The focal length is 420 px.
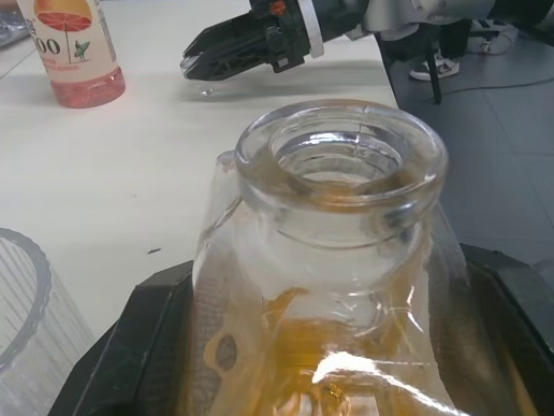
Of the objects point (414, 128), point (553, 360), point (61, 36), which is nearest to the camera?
point (553, 360)

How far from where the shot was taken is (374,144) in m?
0.085

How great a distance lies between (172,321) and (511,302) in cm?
5.7

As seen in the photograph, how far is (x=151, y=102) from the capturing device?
37.7 cm

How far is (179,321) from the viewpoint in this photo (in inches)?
2.90

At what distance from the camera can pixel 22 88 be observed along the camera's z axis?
1.337ft

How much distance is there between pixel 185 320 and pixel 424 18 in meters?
0.339

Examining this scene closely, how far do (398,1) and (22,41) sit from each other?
0.432 meters

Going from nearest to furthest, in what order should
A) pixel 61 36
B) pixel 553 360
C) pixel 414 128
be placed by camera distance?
pixel 553 360, pixel 414 128, pixel 61 36

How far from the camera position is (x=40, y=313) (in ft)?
0.288

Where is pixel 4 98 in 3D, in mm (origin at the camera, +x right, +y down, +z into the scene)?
(-251, -101, 393)

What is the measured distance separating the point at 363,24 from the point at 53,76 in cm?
26.5

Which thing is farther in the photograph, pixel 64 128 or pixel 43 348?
pixel 64 128

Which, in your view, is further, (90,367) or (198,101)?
(198,101)

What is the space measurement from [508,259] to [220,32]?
32.3 cm

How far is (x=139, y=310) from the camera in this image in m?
0.075

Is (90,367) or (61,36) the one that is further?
(61,36)

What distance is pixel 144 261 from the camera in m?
0.229

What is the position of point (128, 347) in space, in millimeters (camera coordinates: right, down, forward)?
(-24, 22, 67)

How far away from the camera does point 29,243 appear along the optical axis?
11.2 cm

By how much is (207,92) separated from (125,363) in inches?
13.65

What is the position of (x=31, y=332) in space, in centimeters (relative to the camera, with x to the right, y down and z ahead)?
(-5.1, 2.6, 8.6)

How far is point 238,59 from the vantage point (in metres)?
0.350
